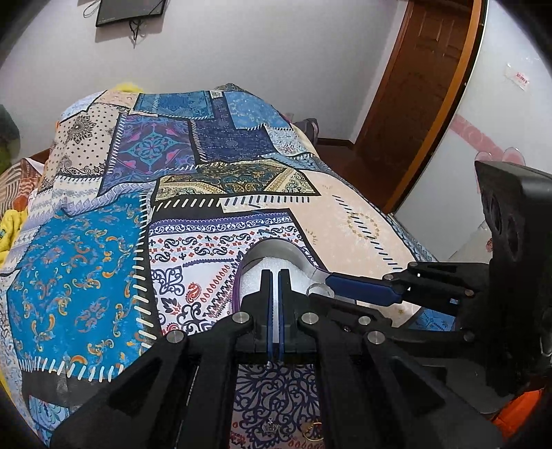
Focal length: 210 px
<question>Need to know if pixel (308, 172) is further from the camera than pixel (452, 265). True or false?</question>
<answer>true</answer>
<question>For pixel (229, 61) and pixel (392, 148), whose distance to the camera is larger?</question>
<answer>pixel (392, 148)</answer>
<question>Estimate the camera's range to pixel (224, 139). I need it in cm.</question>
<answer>I'd say 50.1 centimeters.</answer>
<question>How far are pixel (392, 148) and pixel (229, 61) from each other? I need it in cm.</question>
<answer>Close to 148.4 centimeters.</answer>
